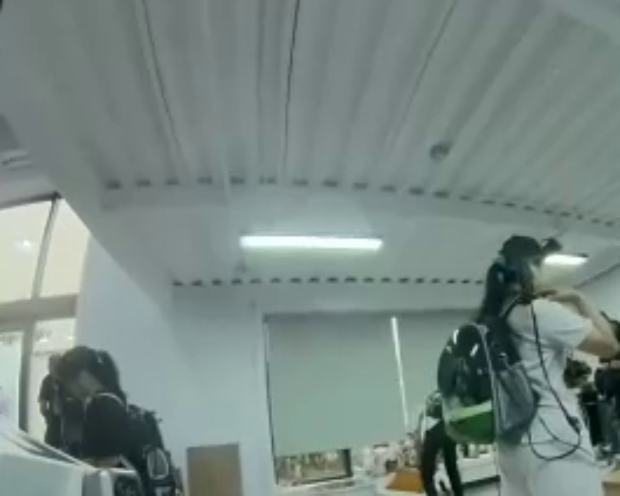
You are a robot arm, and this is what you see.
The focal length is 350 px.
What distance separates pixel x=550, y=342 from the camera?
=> Approximately 92 cm.
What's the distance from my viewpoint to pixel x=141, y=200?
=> Somewhere near 295 cm.
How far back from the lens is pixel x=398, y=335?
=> Somewhere near 455 cm.
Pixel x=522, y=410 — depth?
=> Roughly 84 cm from the viewpoint.
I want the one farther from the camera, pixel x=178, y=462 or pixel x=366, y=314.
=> That's pixel x=366, y=314.
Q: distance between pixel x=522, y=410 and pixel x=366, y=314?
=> It comes to 386 cm.
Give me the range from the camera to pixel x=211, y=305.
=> About 461 cm.
